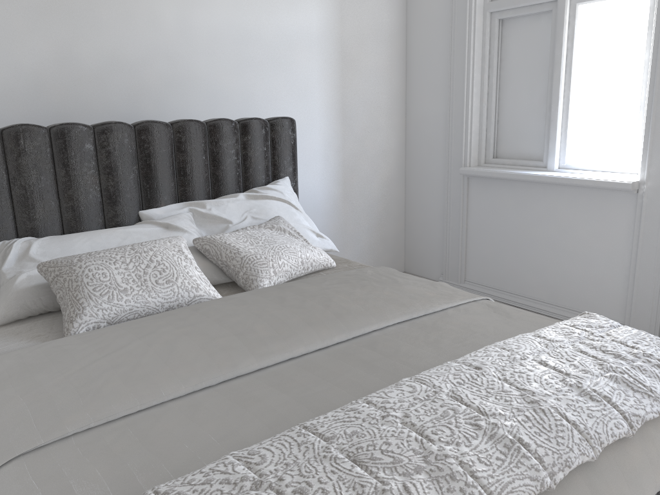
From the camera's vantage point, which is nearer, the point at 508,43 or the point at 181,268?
the point at 181,268

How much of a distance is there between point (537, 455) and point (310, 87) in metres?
2.89

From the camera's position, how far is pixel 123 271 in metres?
1.88

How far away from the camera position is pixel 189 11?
3003 millimetres

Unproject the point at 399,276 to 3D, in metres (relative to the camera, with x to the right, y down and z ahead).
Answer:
(0.27, 0.12, 2.21)

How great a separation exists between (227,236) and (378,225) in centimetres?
199

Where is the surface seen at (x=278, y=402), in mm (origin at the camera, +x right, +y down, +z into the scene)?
(-114, 350, 1276)

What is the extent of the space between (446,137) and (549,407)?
285 centimetres

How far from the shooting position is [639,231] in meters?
2.85

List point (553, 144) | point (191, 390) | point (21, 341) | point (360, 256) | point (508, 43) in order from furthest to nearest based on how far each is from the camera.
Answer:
1. point (360, 256)
2. point (508, 43)
3. point (553, 144)
4. point (21, 341)
5. point (191, 390)

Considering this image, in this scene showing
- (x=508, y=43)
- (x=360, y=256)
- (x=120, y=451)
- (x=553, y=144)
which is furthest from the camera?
(x=360, y=256)

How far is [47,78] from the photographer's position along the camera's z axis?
266 cm

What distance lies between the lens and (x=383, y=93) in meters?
3.89

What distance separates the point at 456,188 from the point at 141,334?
264cm

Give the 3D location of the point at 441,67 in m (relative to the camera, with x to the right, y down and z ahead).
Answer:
(0.73, -1.16, 3.72)

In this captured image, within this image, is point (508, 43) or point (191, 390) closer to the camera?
point (191, 390)

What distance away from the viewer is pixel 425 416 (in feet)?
3.62

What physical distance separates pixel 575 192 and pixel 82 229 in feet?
8.15

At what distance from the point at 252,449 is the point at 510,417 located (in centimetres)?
50

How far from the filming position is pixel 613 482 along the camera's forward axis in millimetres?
1096

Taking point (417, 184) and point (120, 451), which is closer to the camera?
point (120, 451)

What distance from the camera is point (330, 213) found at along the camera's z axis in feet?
12.4

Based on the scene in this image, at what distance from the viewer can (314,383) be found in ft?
4.46
